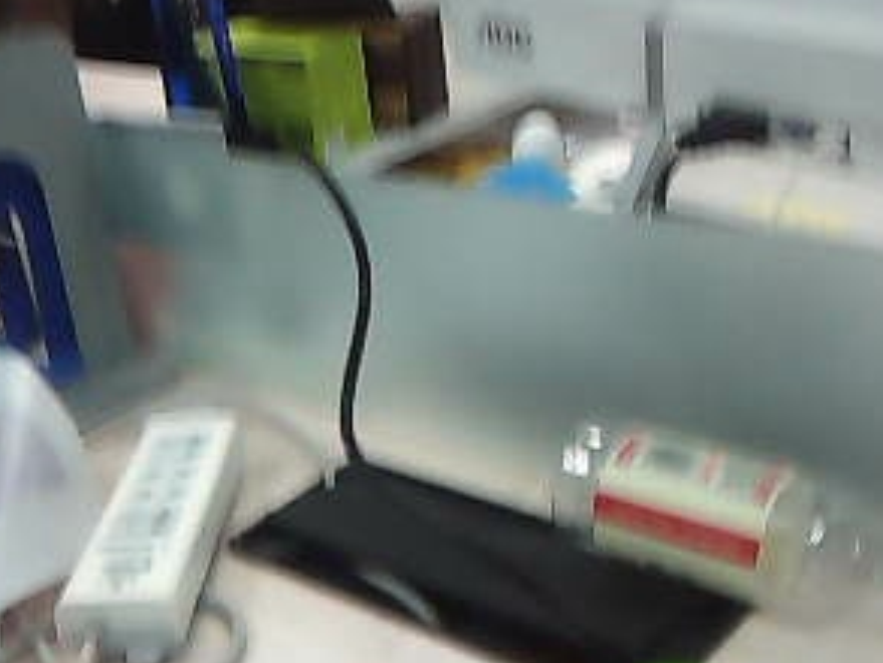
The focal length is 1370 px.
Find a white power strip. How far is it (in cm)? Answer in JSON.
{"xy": [134, 589], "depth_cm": 64.5}
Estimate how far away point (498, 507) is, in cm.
73.7
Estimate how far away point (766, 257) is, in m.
0.620
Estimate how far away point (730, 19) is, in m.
0.767
